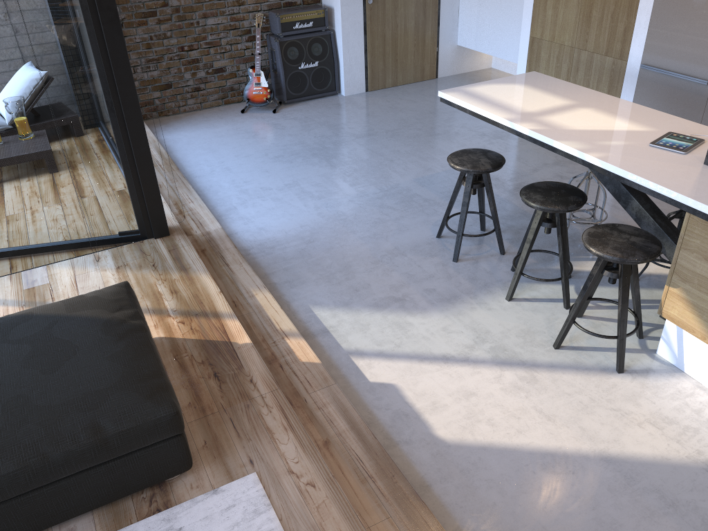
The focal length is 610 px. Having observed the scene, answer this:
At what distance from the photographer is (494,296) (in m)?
3.63

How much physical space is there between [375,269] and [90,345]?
1.92 meters

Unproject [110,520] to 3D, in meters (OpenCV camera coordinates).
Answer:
(-0.88, 0.89, 2.22)

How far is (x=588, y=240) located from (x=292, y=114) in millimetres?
4370

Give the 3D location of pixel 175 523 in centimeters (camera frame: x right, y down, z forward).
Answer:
(-64, 89, 219)

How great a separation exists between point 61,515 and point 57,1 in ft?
8.39

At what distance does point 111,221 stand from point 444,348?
2.25 meters

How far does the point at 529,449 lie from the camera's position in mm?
2666

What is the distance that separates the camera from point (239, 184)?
5.12 m

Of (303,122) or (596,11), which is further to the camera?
(303,122)

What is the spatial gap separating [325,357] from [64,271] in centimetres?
171

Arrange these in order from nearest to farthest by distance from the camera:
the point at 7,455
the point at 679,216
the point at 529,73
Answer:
the point at 7,455 < the point at 679,216 < the point at 529,73

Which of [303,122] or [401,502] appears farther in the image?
[303,122]

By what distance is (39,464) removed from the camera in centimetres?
203

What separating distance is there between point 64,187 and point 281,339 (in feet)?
5.62

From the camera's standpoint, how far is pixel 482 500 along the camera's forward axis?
2.46 m

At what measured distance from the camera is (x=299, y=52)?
22.0 ft

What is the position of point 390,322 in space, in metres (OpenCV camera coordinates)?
(0.20, 0.27, 3.46)

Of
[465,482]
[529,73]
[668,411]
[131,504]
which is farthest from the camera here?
[529,73]

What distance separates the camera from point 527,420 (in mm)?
2809

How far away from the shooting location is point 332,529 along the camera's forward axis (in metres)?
2.15

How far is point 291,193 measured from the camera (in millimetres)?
4935

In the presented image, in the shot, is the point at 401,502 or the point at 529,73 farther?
the point at 529,73
